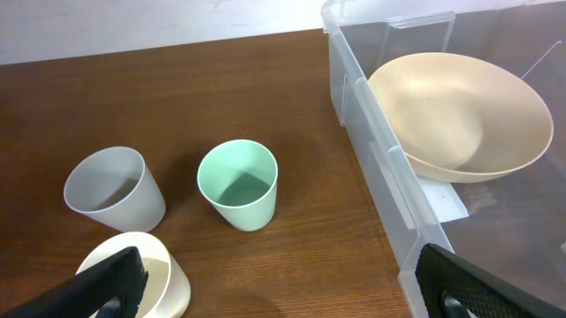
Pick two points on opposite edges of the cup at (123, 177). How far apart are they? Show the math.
Actual size ~ 7.6 cm
Edge pixels: (104, 222), (135, 151)
Apparent size = sqrt((135 - 104)**2 + (222 - 151)**2) = 77 px
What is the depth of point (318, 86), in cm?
45.9
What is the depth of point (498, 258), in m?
0.289
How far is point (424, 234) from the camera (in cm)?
18.6
